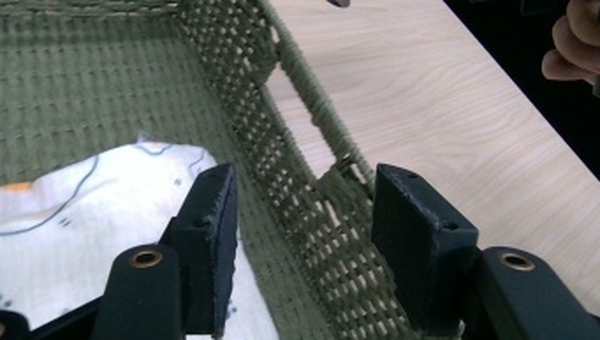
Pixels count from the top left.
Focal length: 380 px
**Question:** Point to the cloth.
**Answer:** (76, 224)

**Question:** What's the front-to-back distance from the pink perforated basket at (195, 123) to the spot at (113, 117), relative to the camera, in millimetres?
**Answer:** not in the image

